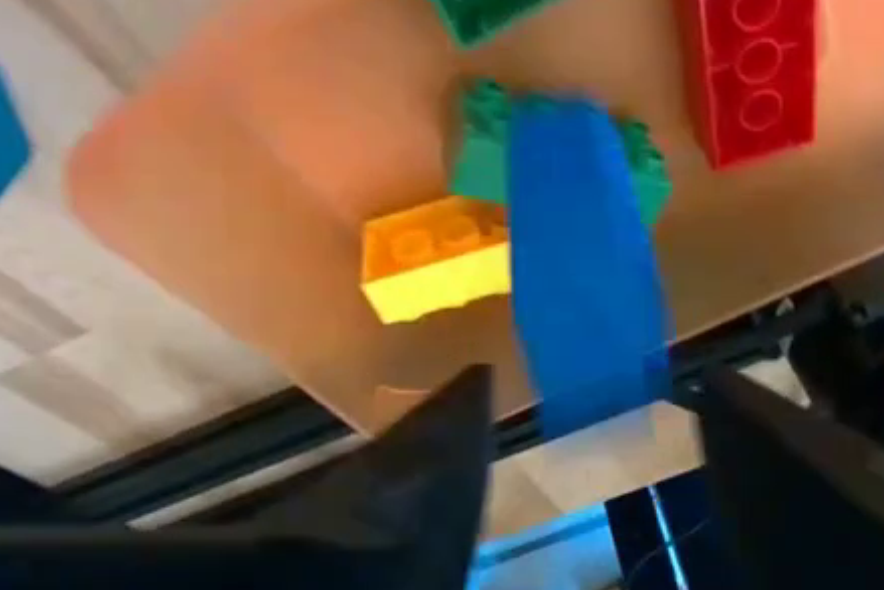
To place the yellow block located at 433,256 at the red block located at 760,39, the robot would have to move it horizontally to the right in the image.
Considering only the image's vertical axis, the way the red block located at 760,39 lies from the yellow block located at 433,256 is up.
